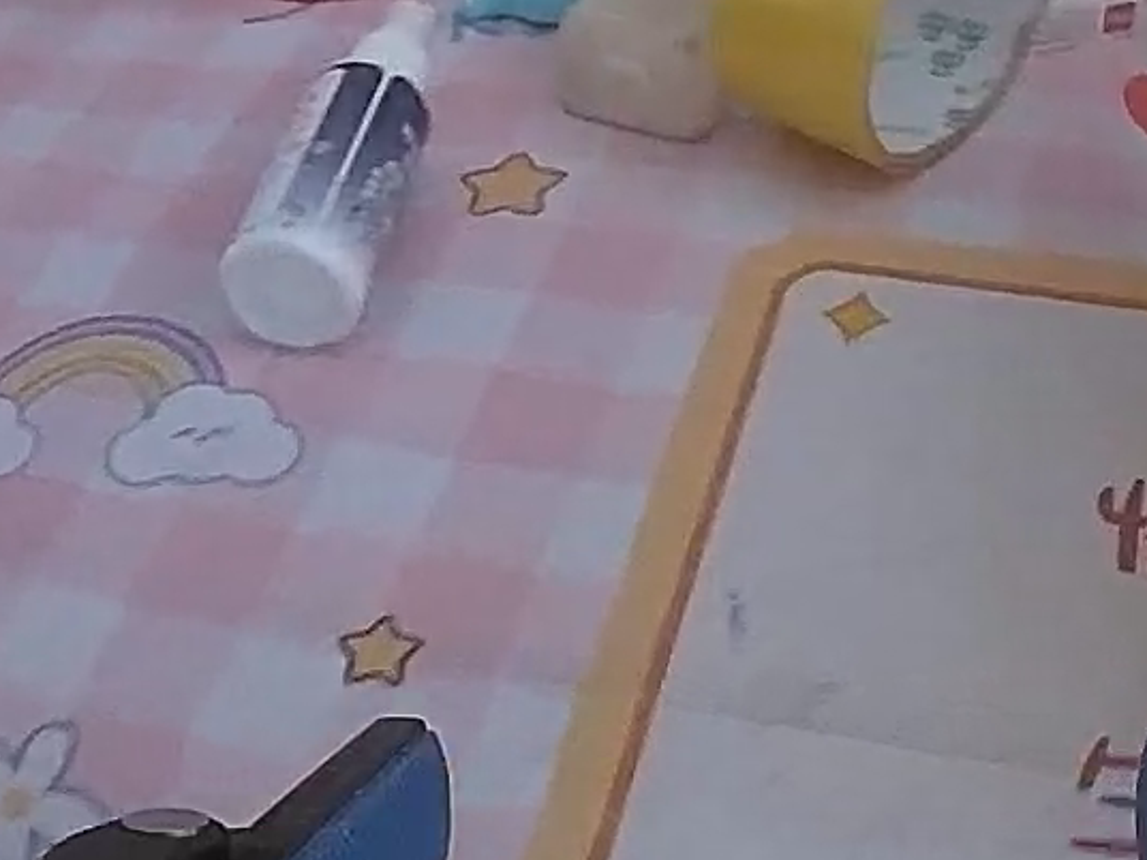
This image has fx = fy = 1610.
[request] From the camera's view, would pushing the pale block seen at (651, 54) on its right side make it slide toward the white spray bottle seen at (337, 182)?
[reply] yes
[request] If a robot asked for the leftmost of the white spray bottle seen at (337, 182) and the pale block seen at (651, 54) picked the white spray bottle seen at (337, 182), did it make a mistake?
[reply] no
